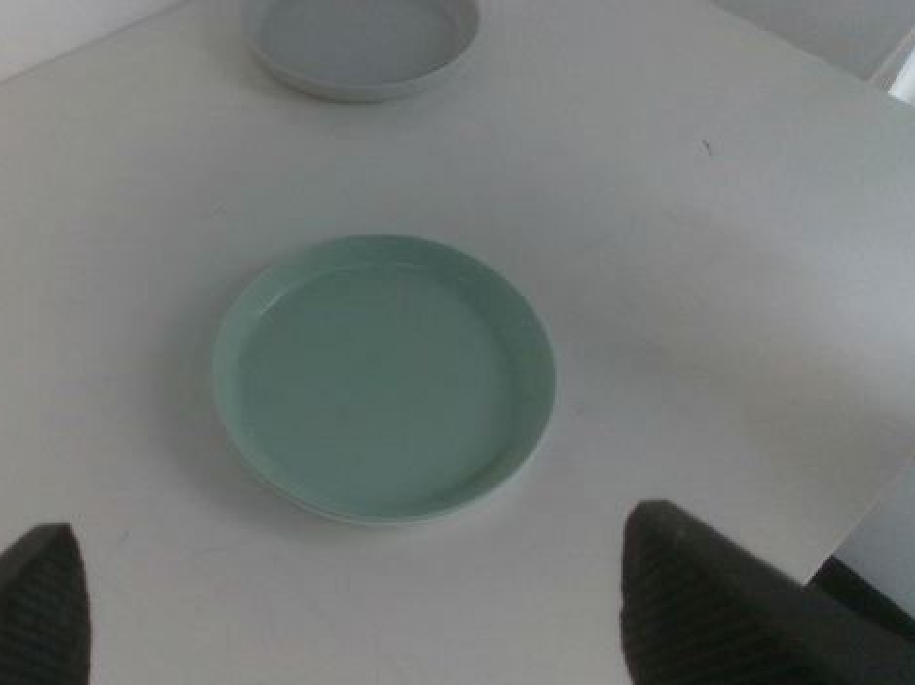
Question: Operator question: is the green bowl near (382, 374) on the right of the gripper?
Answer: Yep.

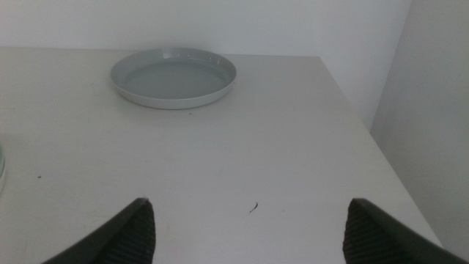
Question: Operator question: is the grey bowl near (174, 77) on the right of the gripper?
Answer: Nope.

